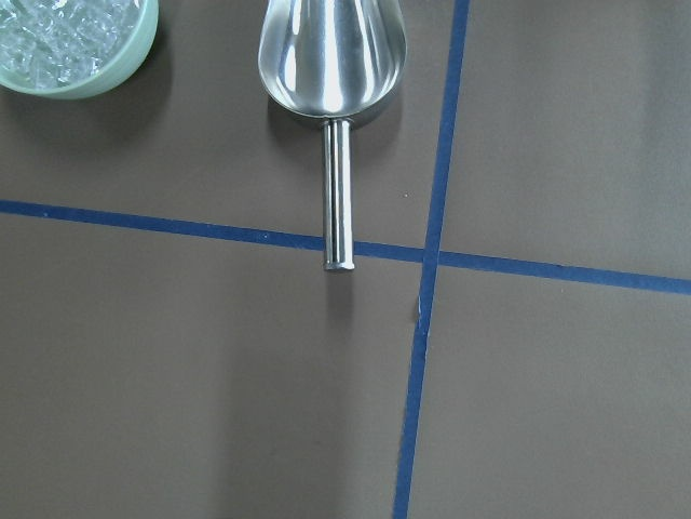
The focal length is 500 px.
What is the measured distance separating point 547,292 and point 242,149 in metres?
0.238

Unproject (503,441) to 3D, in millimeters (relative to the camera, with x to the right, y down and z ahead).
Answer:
(106, 124, 337)

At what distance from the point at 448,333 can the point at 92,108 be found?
310 millimetres

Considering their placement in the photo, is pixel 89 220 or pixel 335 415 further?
pixel 89 220

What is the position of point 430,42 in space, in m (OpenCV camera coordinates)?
(0.060, -0.154, 0.357)

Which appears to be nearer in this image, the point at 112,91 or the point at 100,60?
the point at 100,60

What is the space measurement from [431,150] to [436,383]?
162 mm

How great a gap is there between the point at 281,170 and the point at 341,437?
0.193m

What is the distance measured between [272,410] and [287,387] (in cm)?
1.9

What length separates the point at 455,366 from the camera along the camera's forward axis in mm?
343

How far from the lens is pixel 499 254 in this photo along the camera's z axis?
1.130ft

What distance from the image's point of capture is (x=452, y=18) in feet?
1.169

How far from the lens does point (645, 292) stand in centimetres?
33.5

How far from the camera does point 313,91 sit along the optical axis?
33.3cm

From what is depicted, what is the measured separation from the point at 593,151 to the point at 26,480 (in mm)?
467

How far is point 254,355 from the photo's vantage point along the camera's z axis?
354mm

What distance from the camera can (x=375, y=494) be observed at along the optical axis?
34.2cm

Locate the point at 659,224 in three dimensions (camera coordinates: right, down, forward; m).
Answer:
(0.211, -0.023, 0.337)

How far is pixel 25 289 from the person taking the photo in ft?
1.216

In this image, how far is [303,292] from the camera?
35.4 centimetres
